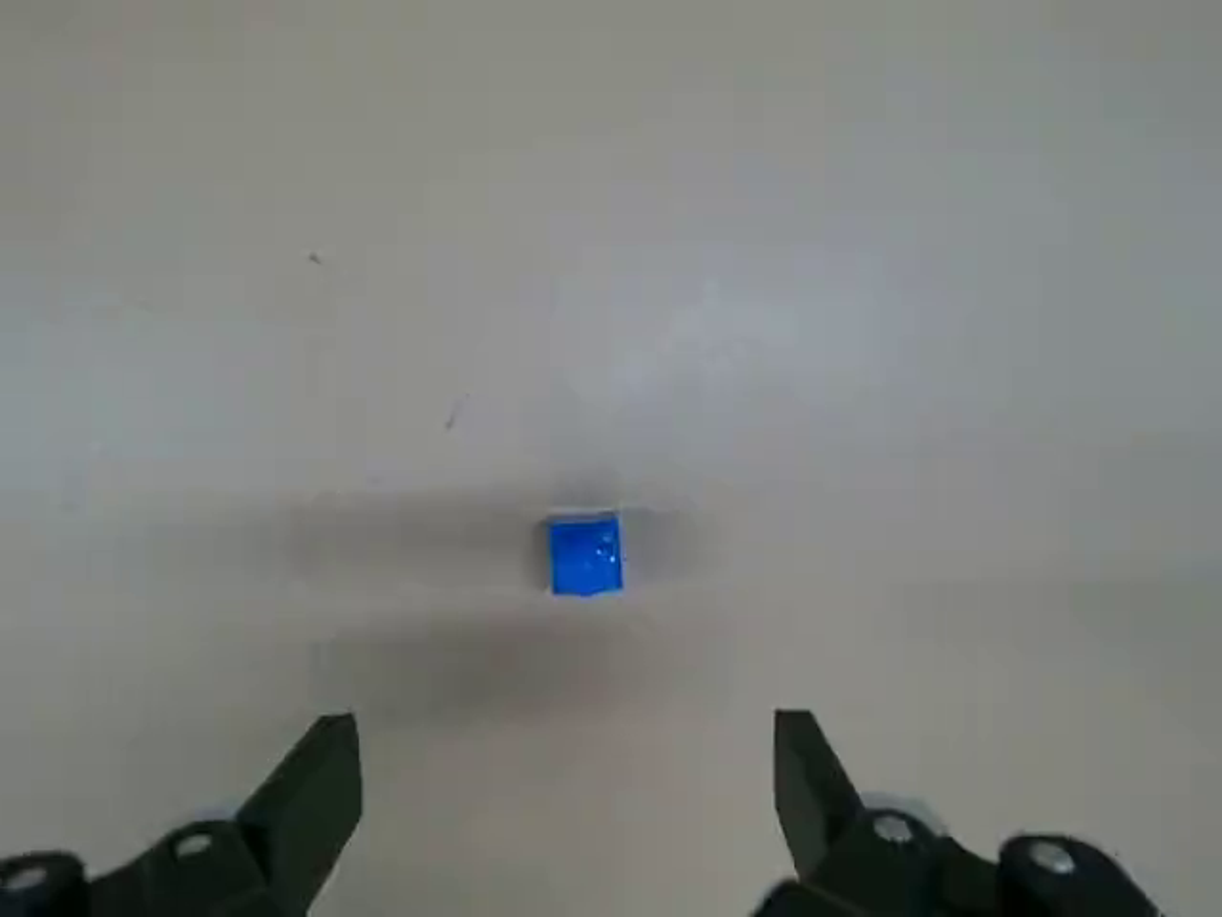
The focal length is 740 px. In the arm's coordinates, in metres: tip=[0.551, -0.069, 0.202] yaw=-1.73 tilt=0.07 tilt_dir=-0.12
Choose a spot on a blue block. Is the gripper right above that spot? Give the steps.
Blue block: pixel (583, 543)
Going straight down, the gripper lands at: (596, 572)
Error right in the image ~ -0.006 m
Error up in the image ~ 0.012 m
Image right, in the arm's axes = (cos(yaw), sin(yaw)) = (cos(-1.73), sin(-1.73)) = (-0.159, -0.987)
Image up, in the arm's axes = (-sin(yaw), cos(yaw)) = (0.987, -0.159)
Move = error right * image right + error up * image up = -0.006 * (-0.159, -0.987) + 0.012 * (0.987, -0.159) = (0.013, 0.004) m
Goal = tip + move = (0.551, -0.069) + (0.013, 0.004) = (0.564, -0.065) m
Distance to move = sqrt(0.013**2 + 0.004**2) = 0.014 m
Lined up (within 0.02 m)? 0.014 < 0.02, so yes
